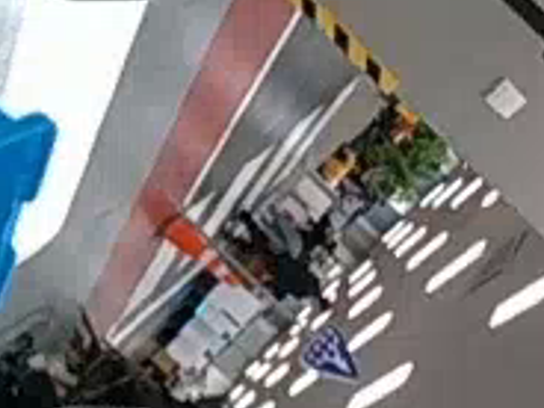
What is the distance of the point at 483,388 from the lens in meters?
4.459

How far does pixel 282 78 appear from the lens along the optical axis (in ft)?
15.323

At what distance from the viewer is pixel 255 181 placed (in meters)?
6.894

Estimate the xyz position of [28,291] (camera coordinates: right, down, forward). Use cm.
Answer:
(-131.9, 48.9, 379.3)

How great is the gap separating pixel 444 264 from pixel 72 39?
25.944 feet

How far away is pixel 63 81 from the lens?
0.628m

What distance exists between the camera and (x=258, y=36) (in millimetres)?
3628

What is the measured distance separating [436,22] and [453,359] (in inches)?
148.11

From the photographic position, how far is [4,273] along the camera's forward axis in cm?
66.2

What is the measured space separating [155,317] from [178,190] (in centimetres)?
359.2

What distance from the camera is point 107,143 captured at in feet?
10.243

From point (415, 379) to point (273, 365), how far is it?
437.2cm

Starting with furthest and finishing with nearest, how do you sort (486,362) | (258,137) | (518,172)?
1. (258,137)
2. (486,362)
3. (518,172)

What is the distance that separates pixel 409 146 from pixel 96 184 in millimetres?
8308

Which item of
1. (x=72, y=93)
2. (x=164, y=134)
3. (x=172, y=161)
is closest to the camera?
(x=72, y=93)

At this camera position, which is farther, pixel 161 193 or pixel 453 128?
pixel 161 193

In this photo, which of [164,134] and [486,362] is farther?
[486,362]

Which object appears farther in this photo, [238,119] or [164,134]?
[238,119]

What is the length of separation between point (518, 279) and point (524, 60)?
12.537ft

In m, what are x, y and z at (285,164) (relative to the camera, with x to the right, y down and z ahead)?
(0.179, -0.455, 7.494)

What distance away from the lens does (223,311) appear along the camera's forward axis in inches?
357.38

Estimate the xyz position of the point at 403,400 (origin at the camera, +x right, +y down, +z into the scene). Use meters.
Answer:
(1.190, 1.789, 5.635)

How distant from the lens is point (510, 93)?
2369mm
